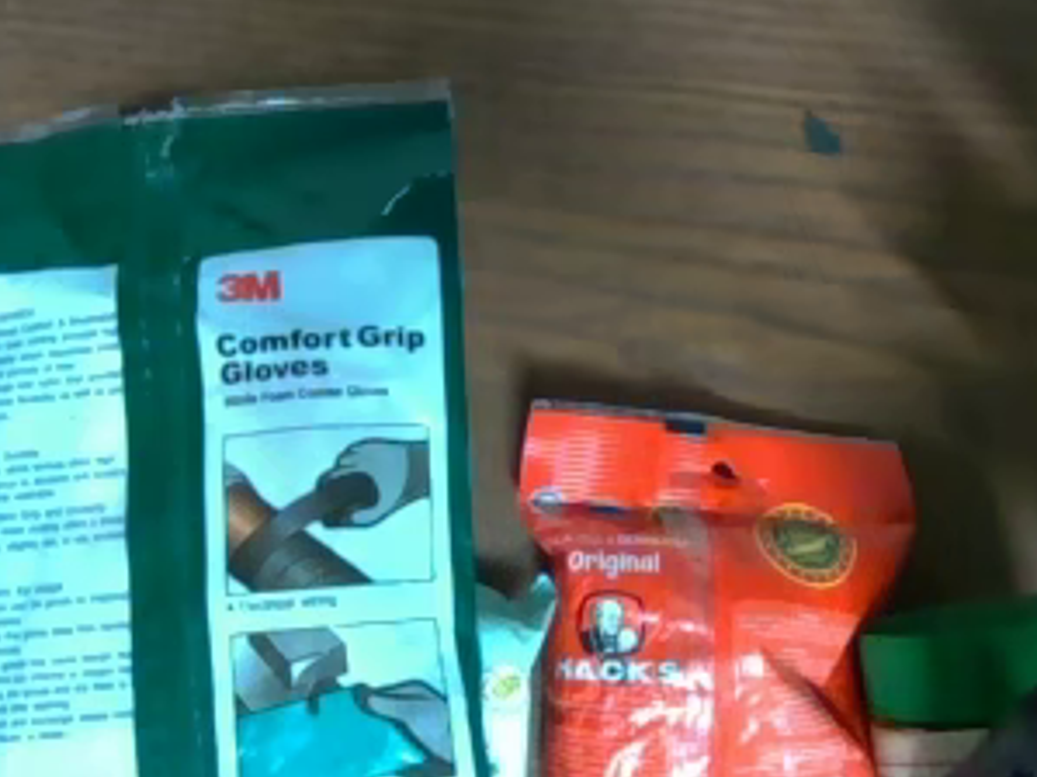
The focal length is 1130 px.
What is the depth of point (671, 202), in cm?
33.9
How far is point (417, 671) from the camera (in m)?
0.27
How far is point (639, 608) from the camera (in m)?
0.29
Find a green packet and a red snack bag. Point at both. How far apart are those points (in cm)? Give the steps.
Green packet: at (209, 553), depth ≈ 26.9 cm
Red snack bag: at (719, 528), depth ≈ 30.2 cm
Offset across the image ≈ 12.6 cm
Depth offset = 30.2 − 26.9 = 3.3 cm
Straight-line distance = √(offset across the image² + depth offset²) = √(12.6² + 3.3²) = 13.0 cm
